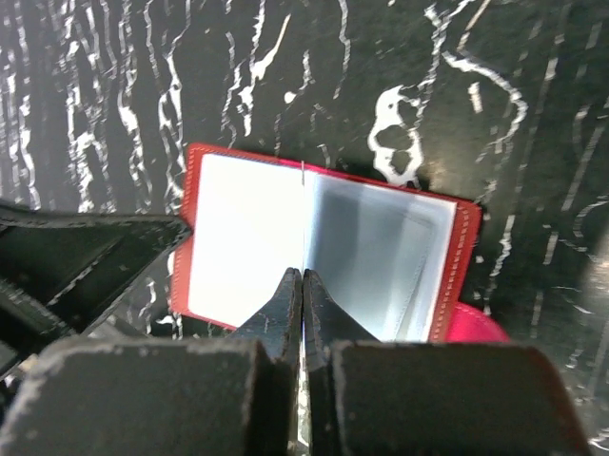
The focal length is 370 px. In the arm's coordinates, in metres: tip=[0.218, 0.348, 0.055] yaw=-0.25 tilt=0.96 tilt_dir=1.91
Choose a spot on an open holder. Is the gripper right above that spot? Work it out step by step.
Open holder: pixel (380, 252)
Going straight down, the gripper lands at: (349, 266)
Gap right in the picture ~ 0.015 m
Gap up in the picture ~ 0.008 m
Picture right, in the arm's axes = (cos(yaw), sin(yaw)) = (cos(-0.25), sin(-0.25)) = (0.969, -0.247)
Picture up, in the arm's axes = (-sin(yaw), cos(yaw)) = (0.247, 0.969)
Move = gap right * picture right + gap up * picture up = 0.015 * (0.969, -0.247) + 0.008 * (0.247, 0.969) = (0.017, 0.004) m
New position = tip + move = (0.218, 0.348) + (0.017, 0.004) = (0.235, 0.352) m
Distance to move = sqrt(0.017**2 + 0.004**2) = 0.017 m
Lined up (within 0.02 m)? 0.017 < 0.02, so yes
